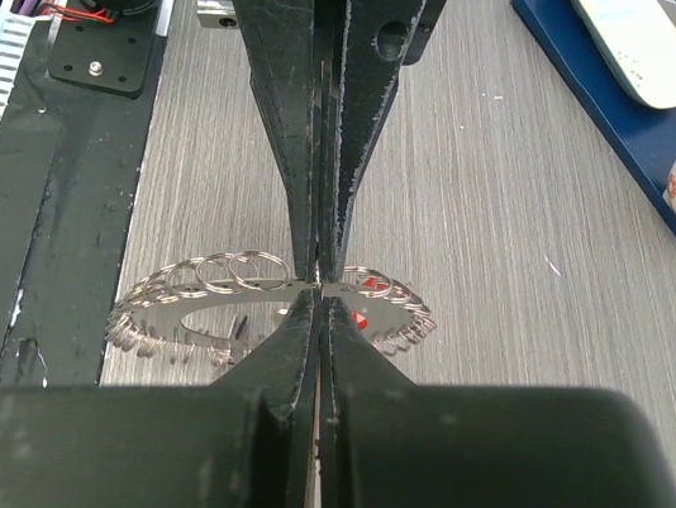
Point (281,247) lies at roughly 0.390 metres from the camera.
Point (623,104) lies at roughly 0.575 metres from the camera.
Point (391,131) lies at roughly 0.462 metres from the camera.
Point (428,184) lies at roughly 0.455 metres from the camera.
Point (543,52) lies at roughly 0.568 metres from the camera.
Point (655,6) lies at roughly 0.618 metres from the camera.
